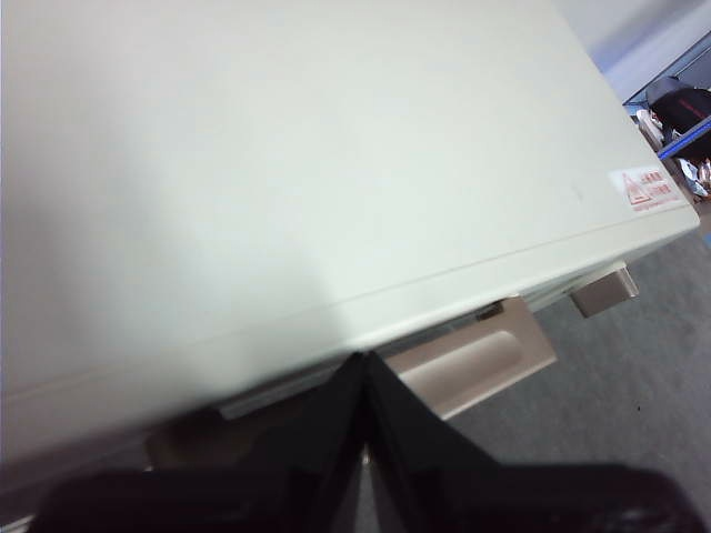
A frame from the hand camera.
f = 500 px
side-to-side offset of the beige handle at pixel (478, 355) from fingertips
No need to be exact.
38 mm to the right.
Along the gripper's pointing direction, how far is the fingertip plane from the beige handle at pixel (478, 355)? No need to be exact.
44 mm.
